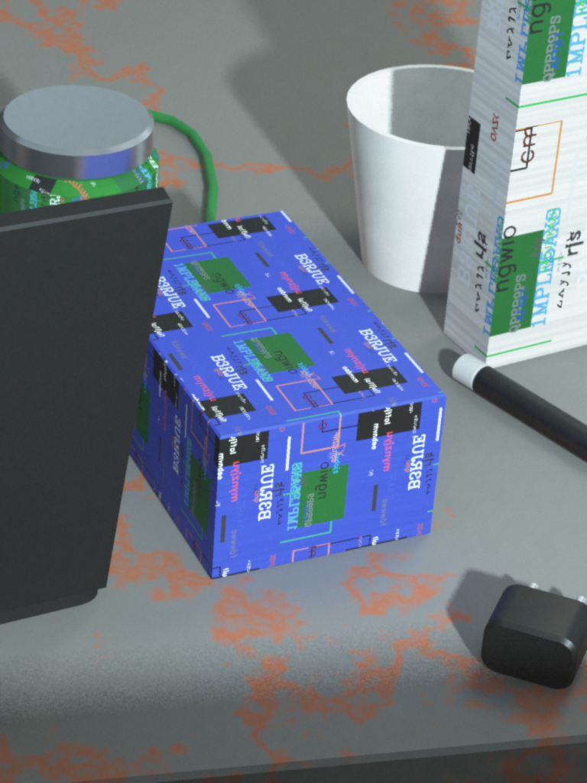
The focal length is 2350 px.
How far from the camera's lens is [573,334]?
106.8 centimetres

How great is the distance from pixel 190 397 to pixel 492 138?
7.82 inches

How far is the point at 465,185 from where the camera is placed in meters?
1.03

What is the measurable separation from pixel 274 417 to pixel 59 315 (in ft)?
0.46

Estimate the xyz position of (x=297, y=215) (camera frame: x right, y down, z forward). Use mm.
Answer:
(2, -87, 1164)

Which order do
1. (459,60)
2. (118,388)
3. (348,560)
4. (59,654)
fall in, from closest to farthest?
(118,388) < (59,654) < (348,560) < (459,60)

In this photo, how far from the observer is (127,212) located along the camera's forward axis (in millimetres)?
748

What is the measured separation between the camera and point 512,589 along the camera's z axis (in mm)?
877

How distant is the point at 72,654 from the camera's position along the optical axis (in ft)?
2.84

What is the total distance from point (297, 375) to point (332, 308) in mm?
55

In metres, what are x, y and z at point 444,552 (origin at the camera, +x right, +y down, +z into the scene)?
(0.060, 0.064, 0.934)

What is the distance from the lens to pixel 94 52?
4.296 ft

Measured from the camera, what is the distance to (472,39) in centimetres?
135.8

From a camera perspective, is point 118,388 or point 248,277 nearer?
point 118,388

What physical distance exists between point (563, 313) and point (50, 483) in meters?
0.32

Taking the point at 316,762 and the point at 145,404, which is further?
the point at 145,404

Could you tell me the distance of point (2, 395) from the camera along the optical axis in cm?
78.5
